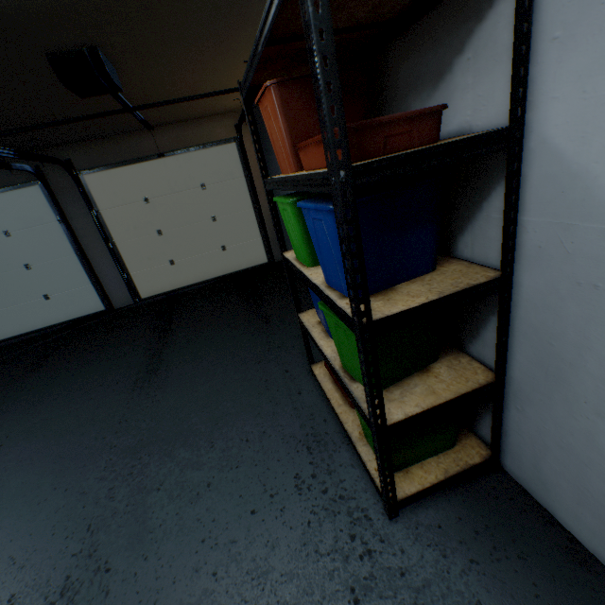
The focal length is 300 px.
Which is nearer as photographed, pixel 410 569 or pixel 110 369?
pixel 410 569

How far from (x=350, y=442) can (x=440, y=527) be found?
0.59m

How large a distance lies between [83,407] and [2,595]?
1450mm

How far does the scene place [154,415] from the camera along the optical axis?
7.93ft

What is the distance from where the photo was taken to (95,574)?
145 centimetres

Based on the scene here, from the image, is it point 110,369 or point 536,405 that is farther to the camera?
point 110,369

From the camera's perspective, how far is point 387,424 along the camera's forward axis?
1.16 metres

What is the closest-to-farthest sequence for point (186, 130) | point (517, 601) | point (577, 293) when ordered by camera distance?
1. point (577, 293)
2. point (517, 601)
3. point (186, 130)

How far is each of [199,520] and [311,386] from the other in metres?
1.08

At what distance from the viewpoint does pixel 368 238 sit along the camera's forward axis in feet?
3.46

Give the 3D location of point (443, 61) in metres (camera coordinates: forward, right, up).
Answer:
(1.10, 0.51, 0.87)

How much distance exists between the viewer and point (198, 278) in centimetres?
538

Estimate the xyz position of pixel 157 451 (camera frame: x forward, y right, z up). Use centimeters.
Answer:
(207, -99, -102)

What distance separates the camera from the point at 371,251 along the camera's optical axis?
1.08 m

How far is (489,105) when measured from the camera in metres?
0.98

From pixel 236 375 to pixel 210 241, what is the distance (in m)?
3.23

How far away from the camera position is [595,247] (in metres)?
0.82

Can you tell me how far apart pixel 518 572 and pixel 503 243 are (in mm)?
1225

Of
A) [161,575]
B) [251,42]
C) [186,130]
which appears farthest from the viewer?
[186,130]

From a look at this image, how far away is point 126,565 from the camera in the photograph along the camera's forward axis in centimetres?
145

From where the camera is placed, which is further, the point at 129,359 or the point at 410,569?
the point at 129,359

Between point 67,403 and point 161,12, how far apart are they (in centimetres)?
317

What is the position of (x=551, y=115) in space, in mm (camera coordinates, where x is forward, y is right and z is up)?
(825, 679, 509)
